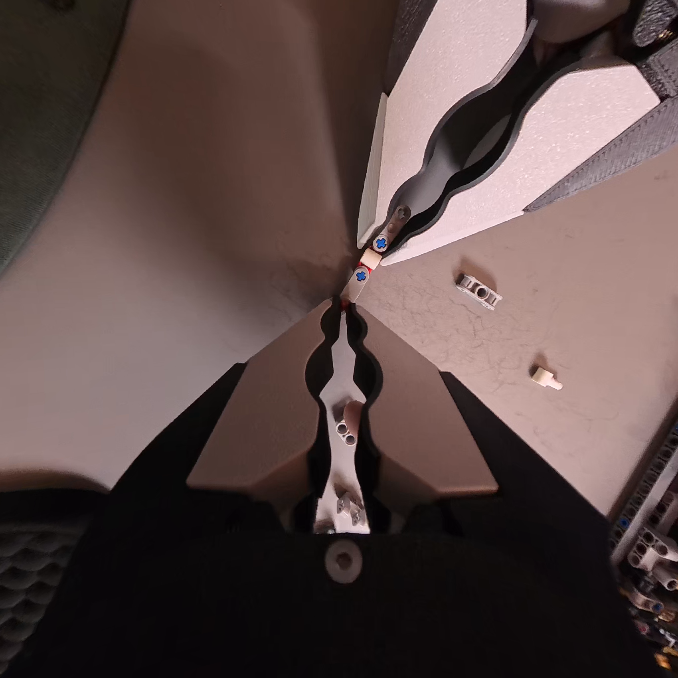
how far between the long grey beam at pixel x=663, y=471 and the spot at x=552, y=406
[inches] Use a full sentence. The long grey beam at pixel x=663, y=471 and the spot at x=552, y=406 sit about 2.8 in from each other.
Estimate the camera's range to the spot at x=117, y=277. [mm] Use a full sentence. The camera sees the spot at x=117, y=277 at a depth of 168 mm.
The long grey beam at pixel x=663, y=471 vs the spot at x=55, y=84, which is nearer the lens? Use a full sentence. Between the long grey beam at pixel x=663, y=471 and the spot at x=55, y=84, the lens is nearest to the spot at x=55, y=84.
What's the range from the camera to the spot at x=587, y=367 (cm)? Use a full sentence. Measured from the camera, the spot at x=587, y=367 is 17.6 cm away.
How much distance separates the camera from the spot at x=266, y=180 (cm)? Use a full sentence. Looking through the camera, the spot at x=266, y=180 is about 15.8 cm away.
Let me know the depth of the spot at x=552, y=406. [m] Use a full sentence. The spot at x=552, y=406 lies at roughly 0.181 m from the camera.
